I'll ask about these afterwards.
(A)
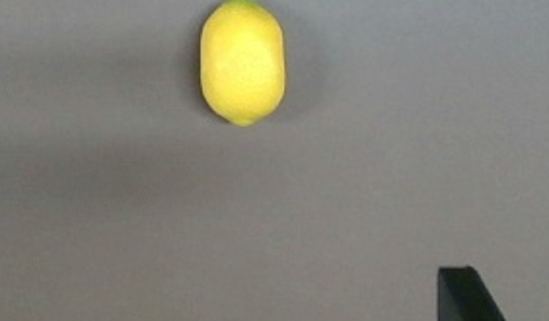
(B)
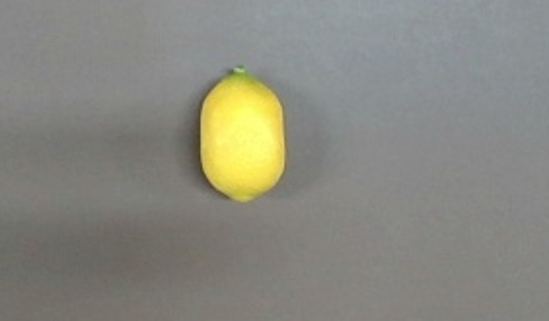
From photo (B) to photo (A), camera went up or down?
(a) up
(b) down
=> b
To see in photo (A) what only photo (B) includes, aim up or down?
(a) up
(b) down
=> a
